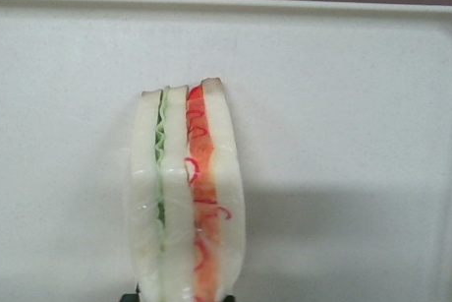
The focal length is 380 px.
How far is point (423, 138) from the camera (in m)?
0.222
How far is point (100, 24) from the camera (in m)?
0.208
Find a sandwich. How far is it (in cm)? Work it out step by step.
Position in the image: (187, 217)
Endpoints: (132, 249), (244, 249)
Size in pixels = 244 - 132 = 112 px
Physical size ≈ 4.5 cm
Distance from the camera = focal length * physical size / size in pixels = 380 * 4.5 / 112 = 15.3 cm
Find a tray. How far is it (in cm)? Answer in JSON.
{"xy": [363, 128], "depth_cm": 22.1}
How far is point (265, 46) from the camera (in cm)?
21.2
